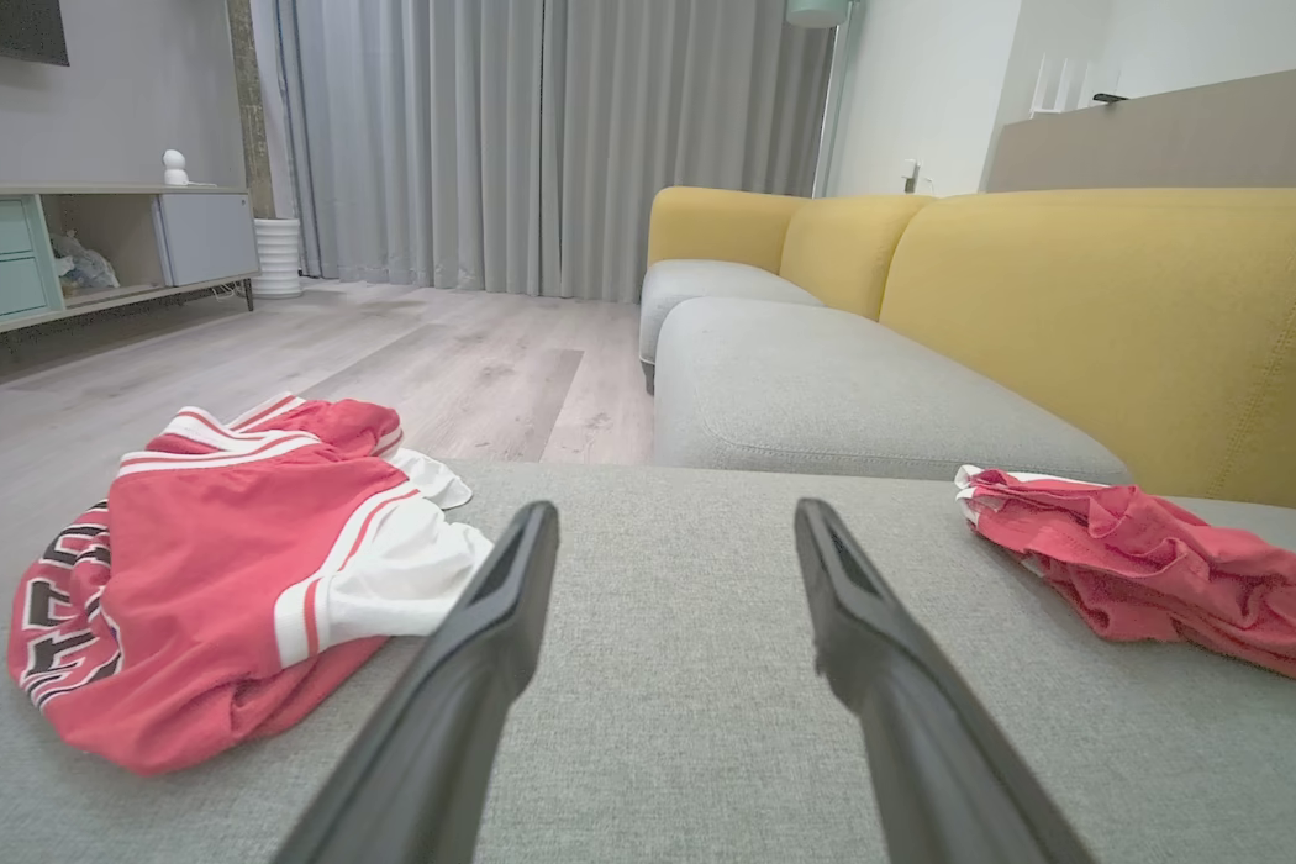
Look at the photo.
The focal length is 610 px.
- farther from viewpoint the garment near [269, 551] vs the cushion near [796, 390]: the cushion
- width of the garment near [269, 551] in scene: 21.9cm
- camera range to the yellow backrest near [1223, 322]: 67.7cm
